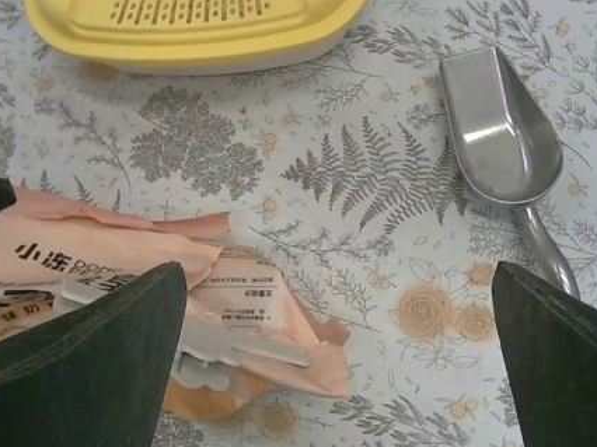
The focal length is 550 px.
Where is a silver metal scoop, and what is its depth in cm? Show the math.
Position in the image: (506, 145)
Endpoints: (471, 188), (562, 165)
Size in pixels = sqrt((562 - 471)**2 + (188 - 165)**2) = 94 px
Real size ~ 7.2 cm
Depth = focal length * real size / size in pixels = 550 * 7.2 / 94 = 42.1 cm
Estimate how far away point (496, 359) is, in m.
0.427
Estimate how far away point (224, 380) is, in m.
0.330
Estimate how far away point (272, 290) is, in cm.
36.4
